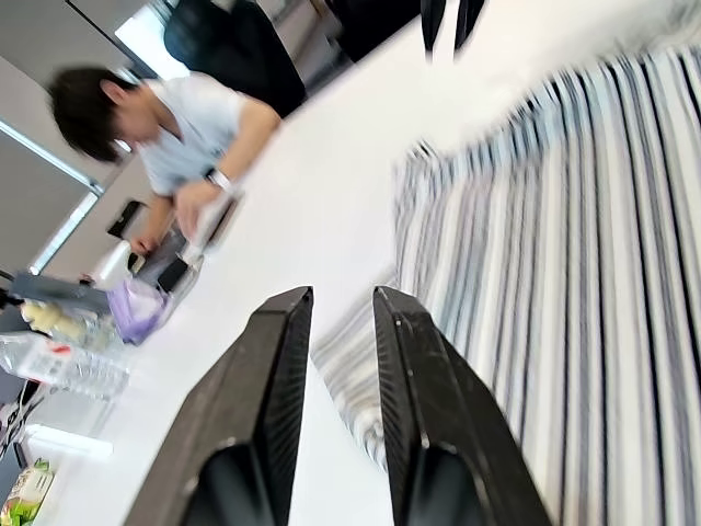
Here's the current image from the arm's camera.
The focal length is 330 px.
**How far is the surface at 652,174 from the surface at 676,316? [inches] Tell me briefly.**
About 3.7 in apart.

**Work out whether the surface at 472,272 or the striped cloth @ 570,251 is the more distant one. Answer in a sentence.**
The more distant is the surface at 472,272.

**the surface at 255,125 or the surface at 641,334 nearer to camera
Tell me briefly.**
The surface at 641,334.

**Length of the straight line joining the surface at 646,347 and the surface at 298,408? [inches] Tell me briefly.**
Around 6.9 in.

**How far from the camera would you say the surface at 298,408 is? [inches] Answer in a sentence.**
The depth is 3.0 in.

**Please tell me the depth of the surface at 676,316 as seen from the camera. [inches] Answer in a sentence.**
That's 6.3 in.

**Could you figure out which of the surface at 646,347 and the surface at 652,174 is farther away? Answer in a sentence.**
I think the surface at 652,174.

